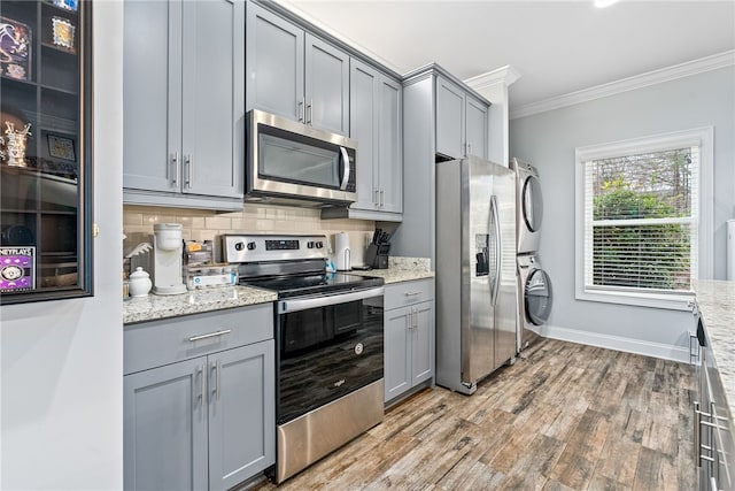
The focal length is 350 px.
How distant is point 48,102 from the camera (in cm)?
91

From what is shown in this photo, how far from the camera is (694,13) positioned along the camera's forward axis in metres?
2.54

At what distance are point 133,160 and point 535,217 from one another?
3.68 meters

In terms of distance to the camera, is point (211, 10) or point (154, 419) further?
point (211, 10)

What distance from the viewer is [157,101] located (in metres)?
1.58

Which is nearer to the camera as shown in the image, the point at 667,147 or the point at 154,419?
the point at 154,419

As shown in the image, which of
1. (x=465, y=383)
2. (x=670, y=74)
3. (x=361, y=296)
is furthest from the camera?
(x=670, y=74)

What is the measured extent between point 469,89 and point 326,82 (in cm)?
153

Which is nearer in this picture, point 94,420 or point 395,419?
point 94,420

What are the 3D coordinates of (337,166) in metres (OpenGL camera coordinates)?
(-0.20, 0.53, -2.33)

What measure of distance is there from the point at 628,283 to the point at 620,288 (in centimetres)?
9

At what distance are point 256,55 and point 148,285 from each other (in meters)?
1.34

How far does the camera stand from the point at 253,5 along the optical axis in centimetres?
191

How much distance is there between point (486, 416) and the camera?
91.8 inches

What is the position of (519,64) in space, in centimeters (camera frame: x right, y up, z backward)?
(145, 172, -330)

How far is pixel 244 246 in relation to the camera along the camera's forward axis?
85.5 inches

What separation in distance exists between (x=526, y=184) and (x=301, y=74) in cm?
259

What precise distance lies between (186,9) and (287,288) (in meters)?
1.43

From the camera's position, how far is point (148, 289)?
1.58 metres

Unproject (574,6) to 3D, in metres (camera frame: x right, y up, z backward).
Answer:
(1.47, 1.70, -2.47)

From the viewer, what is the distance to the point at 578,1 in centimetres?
242

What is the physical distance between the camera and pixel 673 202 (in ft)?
11.3

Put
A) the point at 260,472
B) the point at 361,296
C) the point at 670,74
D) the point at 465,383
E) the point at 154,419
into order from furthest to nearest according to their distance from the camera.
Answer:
the point at 670,74, the point at 465,383, the point at 361,296, the point at 260,472, the point at 154,419
